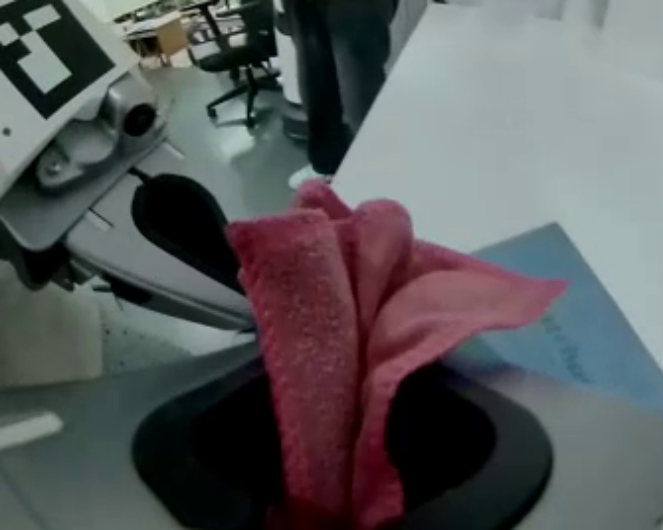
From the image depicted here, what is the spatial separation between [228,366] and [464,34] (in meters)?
0.62

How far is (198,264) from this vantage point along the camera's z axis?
0.14 meters

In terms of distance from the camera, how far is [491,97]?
0.29 metres

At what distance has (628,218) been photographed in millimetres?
179

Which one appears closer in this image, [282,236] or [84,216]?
[282,236]

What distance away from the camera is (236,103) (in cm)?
179.3

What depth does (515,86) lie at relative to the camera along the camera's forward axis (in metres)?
0.30

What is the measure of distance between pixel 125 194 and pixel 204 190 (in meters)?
0.04

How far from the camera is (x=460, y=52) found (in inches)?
14.39

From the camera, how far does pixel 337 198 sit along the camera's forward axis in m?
0.11

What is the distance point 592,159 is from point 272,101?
6.299 feet

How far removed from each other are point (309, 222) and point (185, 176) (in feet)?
0.37

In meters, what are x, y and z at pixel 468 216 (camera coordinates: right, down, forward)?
(0.100, -0.033, 0.203)

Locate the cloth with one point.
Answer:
(341,327)

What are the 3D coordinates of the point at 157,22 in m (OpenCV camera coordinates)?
(-1.900, -2.387, 2.190)

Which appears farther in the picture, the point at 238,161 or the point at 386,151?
the point at 238,161

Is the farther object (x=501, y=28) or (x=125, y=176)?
(x=501, y=28)

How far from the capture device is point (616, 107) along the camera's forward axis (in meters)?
0.26
